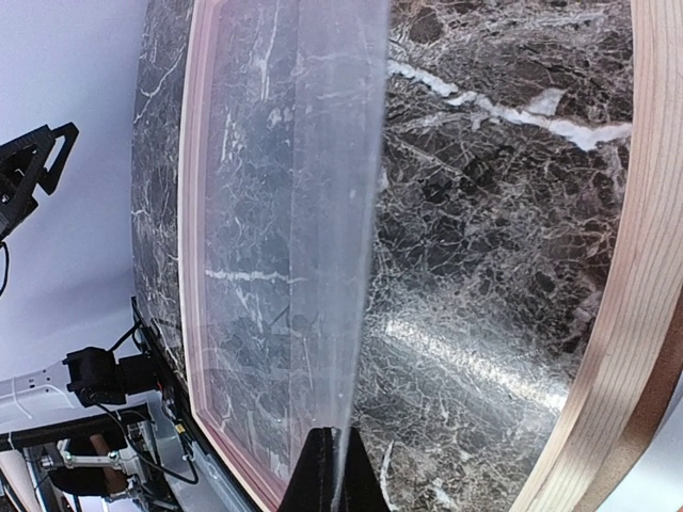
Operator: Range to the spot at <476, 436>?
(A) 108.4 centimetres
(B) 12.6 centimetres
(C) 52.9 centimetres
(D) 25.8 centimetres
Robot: B
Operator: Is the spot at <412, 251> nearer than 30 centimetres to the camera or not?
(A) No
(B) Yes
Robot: B
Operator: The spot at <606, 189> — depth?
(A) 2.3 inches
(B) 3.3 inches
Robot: B
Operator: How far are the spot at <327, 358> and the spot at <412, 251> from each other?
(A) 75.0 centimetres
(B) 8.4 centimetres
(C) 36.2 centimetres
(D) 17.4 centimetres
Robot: B
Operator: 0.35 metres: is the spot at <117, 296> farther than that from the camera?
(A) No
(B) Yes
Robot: B
